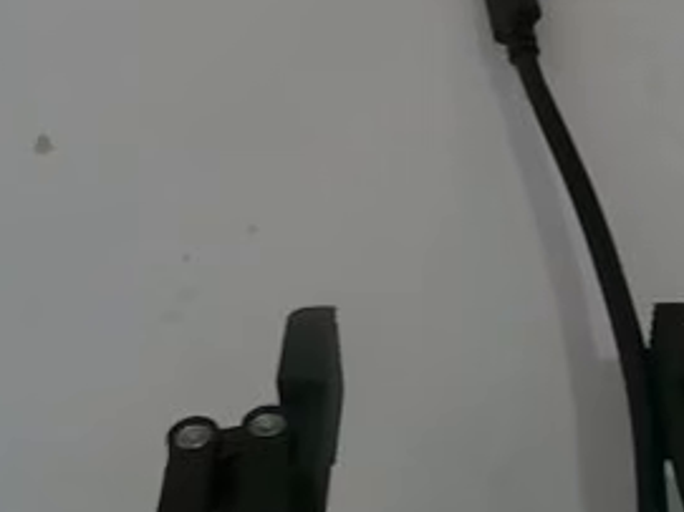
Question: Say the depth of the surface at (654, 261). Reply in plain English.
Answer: Approximately 189 millimeters.

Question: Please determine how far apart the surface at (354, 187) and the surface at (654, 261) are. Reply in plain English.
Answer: I get 69 millimeters.

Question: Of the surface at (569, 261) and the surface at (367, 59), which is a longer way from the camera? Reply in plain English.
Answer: My answer is the surface at (367, 59).

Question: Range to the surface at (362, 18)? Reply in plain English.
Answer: About 239 millimeters from the camera.

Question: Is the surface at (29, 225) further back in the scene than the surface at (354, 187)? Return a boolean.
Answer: true

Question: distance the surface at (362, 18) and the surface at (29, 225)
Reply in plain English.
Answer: ~97 millimeters

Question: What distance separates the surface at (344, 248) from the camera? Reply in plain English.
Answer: 219 millimeters, roughly.

